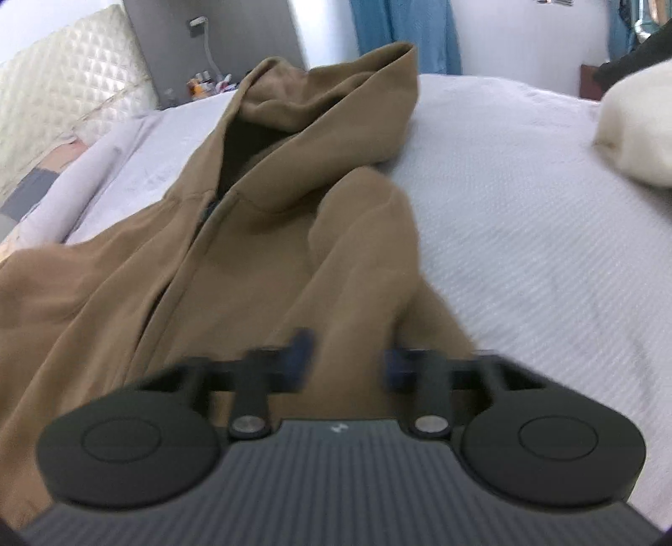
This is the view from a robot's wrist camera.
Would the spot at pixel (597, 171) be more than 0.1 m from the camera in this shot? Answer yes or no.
yes
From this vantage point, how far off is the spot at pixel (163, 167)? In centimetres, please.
about 49.4 cm
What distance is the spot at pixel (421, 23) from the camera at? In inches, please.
about 37.8 in
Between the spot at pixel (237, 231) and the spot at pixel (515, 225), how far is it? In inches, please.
about 8.1 in
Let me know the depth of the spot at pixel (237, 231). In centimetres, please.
about 23.0 cm
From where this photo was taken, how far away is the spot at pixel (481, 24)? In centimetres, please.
about 136.7 cm
